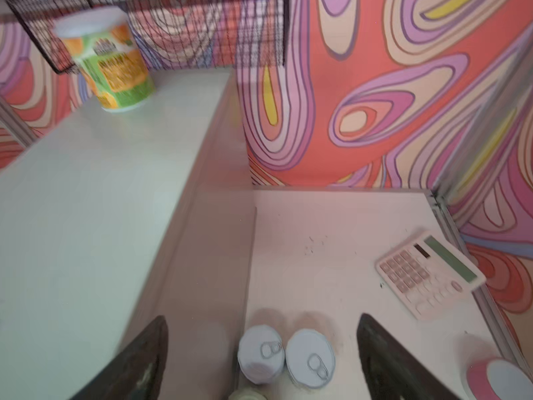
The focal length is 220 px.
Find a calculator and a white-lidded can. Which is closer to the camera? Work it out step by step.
Calculator: at (428, 272), depth ≈ 44.5 cm
White-lidded can: at (262, 354), depth ≈ 35.4 cm
Compare the depths: 35.4 < 44.5
Closer to the camera: white-lidded can
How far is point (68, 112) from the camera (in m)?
0.63
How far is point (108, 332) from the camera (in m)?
0.12
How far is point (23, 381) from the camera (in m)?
0.11
